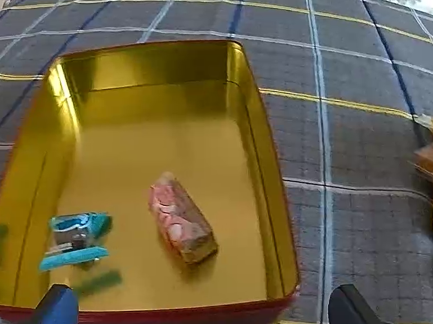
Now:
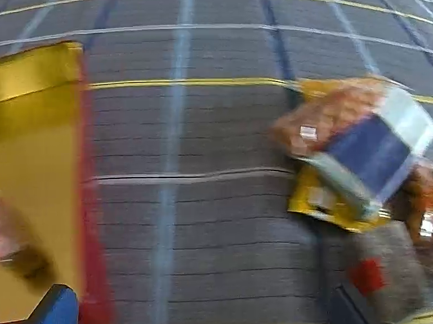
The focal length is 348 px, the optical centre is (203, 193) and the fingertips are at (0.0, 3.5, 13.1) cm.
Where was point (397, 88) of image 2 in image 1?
out of view
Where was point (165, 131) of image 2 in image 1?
[316, 143]
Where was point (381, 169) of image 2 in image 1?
out of view
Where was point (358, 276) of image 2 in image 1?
out of view
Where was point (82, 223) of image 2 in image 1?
[286, 218]
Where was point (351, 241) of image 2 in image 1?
out of view
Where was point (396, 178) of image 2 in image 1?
out of view
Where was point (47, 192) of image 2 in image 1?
[206, 182]
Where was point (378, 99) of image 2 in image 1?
out of view
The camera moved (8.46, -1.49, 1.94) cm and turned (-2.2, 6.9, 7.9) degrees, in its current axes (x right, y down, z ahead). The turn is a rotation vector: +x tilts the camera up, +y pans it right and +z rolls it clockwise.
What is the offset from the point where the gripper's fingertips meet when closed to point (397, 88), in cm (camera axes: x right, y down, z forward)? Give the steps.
In image 1: out of view, so can't triangulate
Depth ≈ 23.4 cm
Right of the camera ≈ 15.3 cm
Down from the camera ≈ -8.3 cm
Offset = (right, down, depth) - fingertips = (15.3, -8.3, 23.4) - (0.0, 3.5, 13.1) = (15.3, -11.8, 10.3) cm
Is that point where the fingertips would close? no
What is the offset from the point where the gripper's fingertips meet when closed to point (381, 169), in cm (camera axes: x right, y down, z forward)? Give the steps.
In image 1: out of view, so can't triangulate
Depth ≈ 20.6 cm
Right of the camera ≈ 11.6 cm
Down from the camera ≈ -1.6 cm
Offset = (right, down, depth) - fingertips = (11.6, -1.6, 20.6) - (0.0, 3.5, 13.1) = (11.6, -5.1, 7.5) cm
Is that point where the fingertips would close? no
